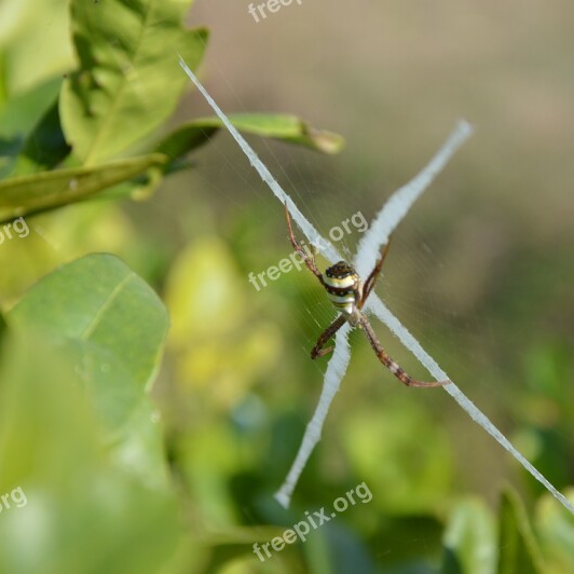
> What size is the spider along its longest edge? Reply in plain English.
Around 1.6 inches, longest side.
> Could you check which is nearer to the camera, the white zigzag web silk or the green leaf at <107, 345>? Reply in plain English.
Pretty sure it's the green leaf.
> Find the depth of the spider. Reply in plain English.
Depth: 11.4 inches.
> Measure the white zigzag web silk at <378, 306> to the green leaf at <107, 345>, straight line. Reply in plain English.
Around 3.0 inches, point to point.
